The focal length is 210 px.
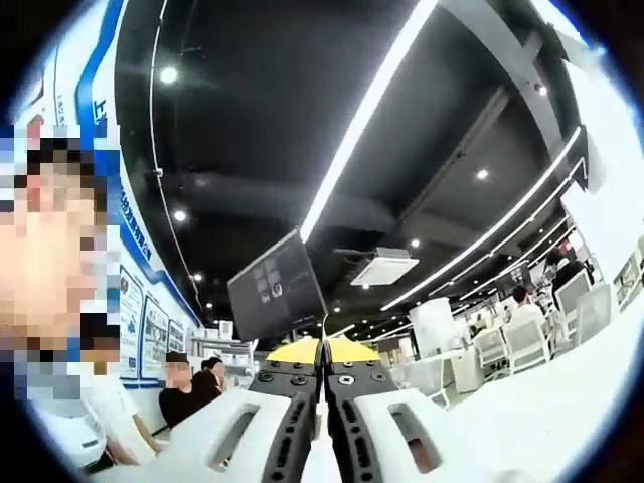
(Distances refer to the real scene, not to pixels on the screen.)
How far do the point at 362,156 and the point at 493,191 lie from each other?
2365mm

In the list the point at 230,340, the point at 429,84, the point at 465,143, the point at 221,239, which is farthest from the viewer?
the point at 230,340

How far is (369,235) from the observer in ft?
10.529

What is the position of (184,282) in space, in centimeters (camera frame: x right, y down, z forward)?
(-277.8, 76.8, 358.2)

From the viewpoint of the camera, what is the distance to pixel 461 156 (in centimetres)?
207.9

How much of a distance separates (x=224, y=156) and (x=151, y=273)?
69.89 inches

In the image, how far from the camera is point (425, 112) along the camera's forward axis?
1.825 meters

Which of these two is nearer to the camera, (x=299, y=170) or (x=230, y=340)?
(x=299, y=170)

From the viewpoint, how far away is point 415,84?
1572 mm

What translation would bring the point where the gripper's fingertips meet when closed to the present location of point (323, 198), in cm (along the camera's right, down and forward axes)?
(-0.1, -50.1, 192.0)

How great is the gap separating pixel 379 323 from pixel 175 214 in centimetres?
564.2

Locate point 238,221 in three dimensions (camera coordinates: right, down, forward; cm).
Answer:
(-114.8, -30.8, 275.4)

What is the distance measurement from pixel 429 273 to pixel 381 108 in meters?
3.804

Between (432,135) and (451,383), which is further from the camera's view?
(451,383)

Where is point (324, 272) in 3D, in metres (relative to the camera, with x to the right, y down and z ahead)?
(0.039, 0.519, 3.913)

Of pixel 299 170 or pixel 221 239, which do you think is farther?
pixel 221 239

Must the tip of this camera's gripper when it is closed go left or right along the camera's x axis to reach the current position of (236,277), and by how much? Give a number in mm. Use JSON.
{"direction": "left", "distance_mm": 462}

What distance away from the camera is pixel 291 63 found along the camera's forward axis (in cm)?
146.0

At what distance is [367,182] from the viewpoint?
2527 millimetres

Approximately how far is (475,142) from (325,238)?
256.7cm

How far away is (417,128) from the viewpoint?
6.512ft

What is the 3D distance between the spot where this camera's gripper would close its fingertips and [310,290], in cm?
62.7

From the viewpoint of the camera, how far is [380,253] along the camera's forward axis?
318.8 cm

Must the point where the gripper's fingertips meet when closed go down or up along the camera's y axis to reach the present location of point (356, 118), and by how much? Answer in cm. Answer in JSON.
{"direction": "up", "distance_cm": 99.7}

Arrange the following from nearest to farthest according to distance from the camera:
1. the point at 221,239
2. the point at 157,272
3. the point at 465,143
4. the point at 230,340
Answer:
the point at 465,143
the point at 157,272
the point at 221,239
the point at 230,340

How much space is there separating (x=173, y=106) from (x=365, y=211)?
2812 mm

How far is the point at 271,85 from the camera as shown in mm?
1613
